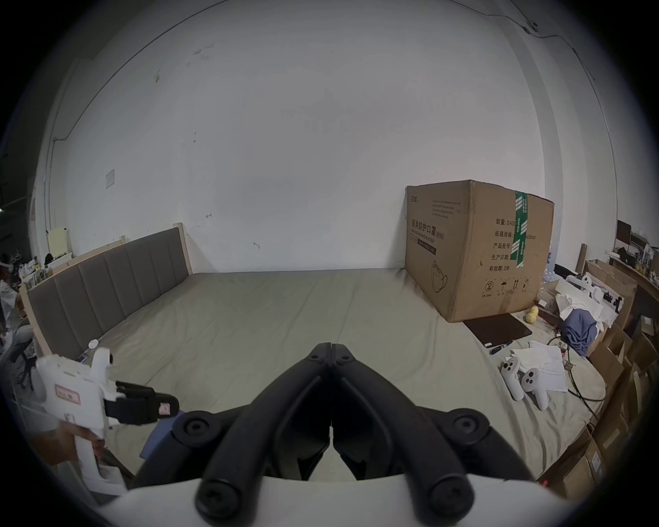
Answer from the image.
Depth to the surface at (469, 312), please. Report lengths in metres. Number only.
0.588
For this image, determine the depth of the surface at (354, 192). Report lengths in metres. Number only.
1.054
Say the depth of the surface at (449, 235). Report lengths in metres. Number only.
0.619
how far away is the surface at (200, 195) from the surface at (449, 235)
Report lengths in metres. Number only.
1.422
Relative to the surface at (166, 318), how far back does the surface at (200, 195) sit? Report lengths in metres. Number only.
0.430
Tell me the distance between the camera and the surface at (206, 268). Report lengths in metres. Number only.
1.242
What distance separates the surface at (452, 258) from the camera? Report lengths in metres. Number only.
0.605
Estimate how far the surface at (469, 312) lies from the surface at (354, 192) in the physical scene. Report lengths in metres. Number only.
0.835
